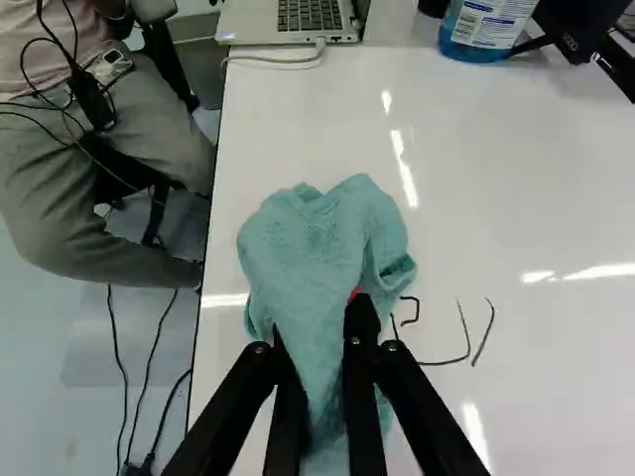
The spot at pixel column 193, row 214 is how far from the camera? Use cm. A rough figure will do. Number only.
111

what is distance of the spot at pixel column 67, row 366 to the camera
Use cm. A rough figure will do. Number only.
86

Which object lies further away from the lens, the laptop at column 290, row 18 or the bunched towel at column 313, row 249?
laptop

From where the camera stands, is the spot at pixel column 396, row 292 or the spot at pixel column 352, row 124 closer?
spot at pixel column 396, row 292

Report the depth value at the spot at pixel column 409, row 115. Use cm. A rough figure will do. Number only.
31

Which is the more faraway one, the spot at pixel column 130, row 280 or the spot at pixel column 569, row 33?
spot at pixel column 130, row 280

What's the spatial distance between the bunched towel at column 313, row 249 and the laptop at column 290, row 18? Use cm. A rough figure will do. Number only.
43

